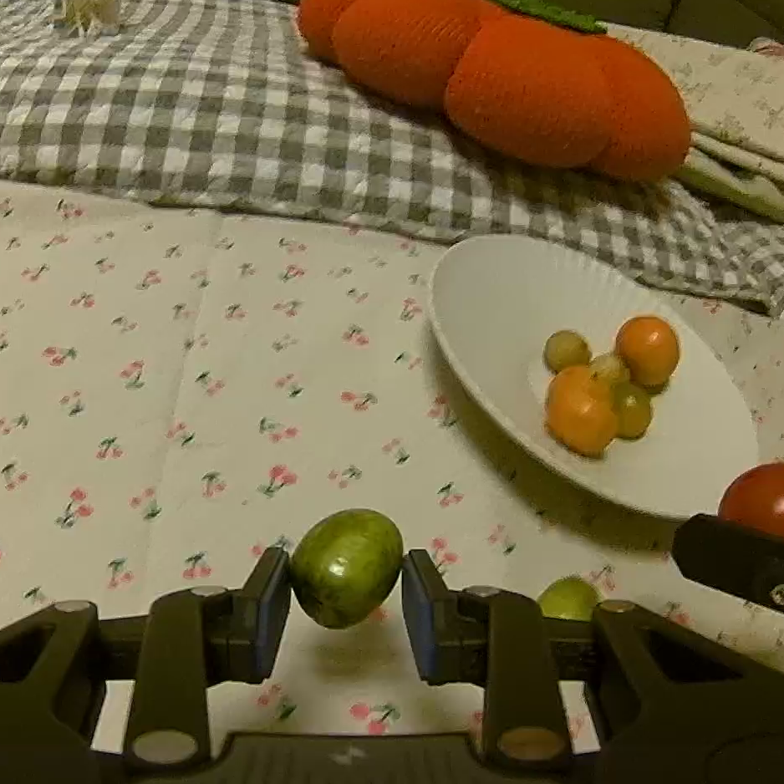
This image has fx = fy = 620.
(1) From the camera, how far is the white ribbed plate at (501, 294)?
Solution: roughly 352 mm
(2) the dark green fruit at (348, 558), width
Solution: roughly 31 mm
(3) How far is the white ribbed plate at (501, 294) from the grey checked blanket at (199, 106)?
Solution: roughly 242 mm
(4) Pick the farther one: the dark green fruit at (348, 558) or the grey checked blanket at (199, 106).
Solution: the grey checked blanket
